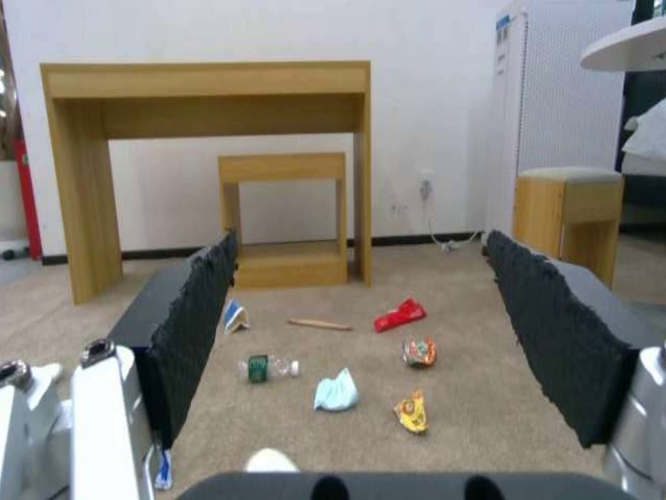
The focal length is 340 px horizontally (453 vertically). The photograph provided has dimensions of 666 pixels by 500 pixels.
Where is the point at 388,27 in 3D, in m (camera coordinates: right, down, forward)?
(0.346, -1.040, 2.094)

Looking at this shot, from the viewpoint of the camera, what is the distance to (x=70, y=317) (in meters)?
1.405

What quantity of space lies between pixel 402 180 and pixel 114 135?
1687 mm

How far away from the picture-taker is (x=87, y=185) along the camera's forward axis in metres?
1.609

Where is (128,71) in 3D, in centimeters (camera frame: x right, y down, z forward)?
(-86.6, -56.5, 142.3)

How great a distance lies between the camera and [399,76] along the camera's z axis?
2.148 meters

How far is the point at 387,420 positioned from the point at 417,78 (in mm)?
1790

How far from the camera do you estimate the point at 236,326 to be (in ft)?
4.146

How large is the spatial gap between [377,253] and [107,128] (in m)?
1.595

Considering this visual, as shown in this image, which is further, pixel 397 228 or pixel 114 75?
pixel 397 228

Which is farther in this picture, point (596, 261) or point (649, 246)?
point (649, 246)

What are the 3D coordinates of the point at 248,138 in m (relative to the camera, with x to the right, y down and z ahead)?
(-0.535, -0.528, 2.137)

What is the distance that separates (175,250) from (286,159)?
103.5 centimetres

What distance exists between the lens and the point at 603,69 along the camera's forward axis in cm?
131.5

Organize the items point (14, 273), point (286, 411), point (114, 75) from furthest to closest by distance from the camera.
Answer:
1. point (14, 273)
2. point (114, 75)
3. point (286, 411)

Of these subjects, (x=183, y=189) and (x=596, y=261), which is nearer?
(x=596, y=261)

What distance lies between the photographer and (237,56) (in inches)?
81.50

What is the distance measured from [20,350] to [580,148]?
2.513 m

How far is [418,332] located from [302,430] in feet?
1.883

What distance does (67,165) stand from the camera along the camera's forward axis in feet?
4.825

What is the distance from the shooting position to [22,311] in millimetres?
1473

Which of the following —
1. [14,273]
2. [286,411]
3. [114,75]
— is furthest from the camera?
[14,273]

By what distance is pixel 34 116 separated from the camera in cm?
200.5
